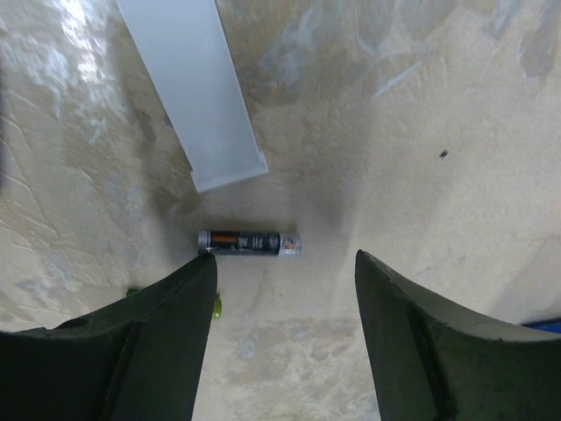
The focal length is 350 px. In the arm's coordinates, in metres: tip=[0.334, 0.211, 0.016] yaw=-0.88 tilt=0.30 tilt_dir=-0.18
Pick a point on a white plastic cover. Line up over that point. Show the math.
White plastic cover: pixel (178, 34)
Where the gripper would land: (284, 257)
Error right in the picture ≈ -0.027 m
Error up in the picture ≈ 0.088 m
Picture right, in the arm's axes = (cos(yaw), sin(yaw)) = (cos(-0.88), sin(-0.88)) = (0.637, -0.771)
Picture up, in the arm's axes = (-sin(yaw), cos(yaw)) = (0.771, 0.637)
Move = error right × picture right + error up × picture up = -0.027 × (0.637, -0.771) + 0.088 × (0.771, 0.637) = (0.051, 0.077) m
Goal = tip + move = (0.334, 0.211) + (0.051, 0.077) = (0.385, 0.288) m
Length of the move = √(0.051² + 0.077²) = 0.092 m
Already lined up (within 0.02 m)? 0.092 ≥ 0.02, so no
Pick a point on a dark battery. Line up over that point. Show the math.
Dark battery: pixel (248, 243)
Where the gripper would land: (284, 257)
Error right in the picture ≈ -0.015 m
Error up in the picture ≈ 0.011 m
Picture right, in the arm's axes = (cos(yaw), sin(yaw)) = (cos(-0.88), sin(-0.88)) = (0.637, -0.771)
Picture up, in the arm's axes = (-sin(yaw), cos(yaw)) = (0.771, 0.637)
Move = error right × picture right + error up × picture up = -0.015 × (0.637, -0.771) + 0.011 × (0.771, 0.637) = (-0.001, 0.019) m
Goal = tip + move = (0.334, 0.211) + (-0.001, 0.019) = (0.333, 0.230) m
Length of the move = √((-0.001)² + 0.019²) = 0.019 m
Already lined up (within 0.02 m)? 0.019 < 0.02, so yes
